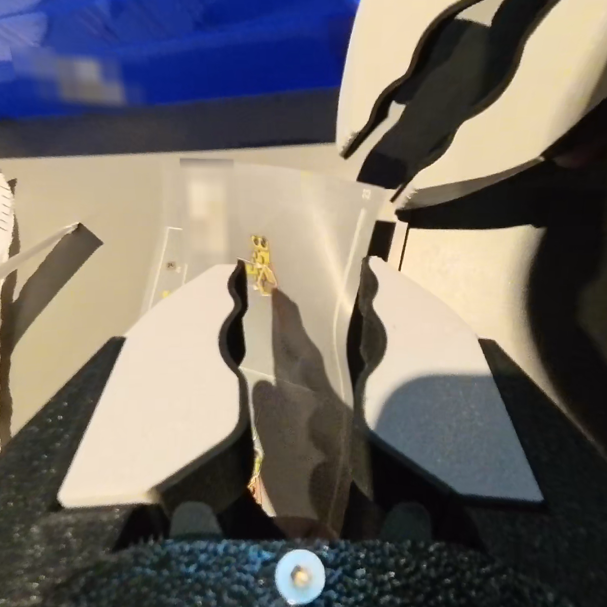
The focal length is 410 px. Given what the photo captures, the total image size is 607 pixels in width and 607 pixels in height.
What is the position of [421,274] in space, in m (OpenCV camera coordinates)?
(0.050, -0.013, 0.174)

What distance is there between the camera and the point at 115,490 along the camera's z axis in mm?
63

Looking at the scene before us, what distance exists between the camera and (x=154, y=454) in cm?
6.8

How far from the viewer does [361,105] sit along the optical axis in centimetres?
13.9

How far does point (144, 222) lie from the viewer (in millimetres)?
226

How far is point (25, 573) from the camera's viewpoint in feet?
0.175

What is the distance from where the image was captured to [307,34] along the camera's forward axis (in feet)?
0.509

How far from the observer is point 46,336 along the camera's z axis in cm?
24.0

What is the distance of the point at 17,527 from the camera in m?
0.058

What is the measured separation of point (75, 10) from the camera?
0.500 feet
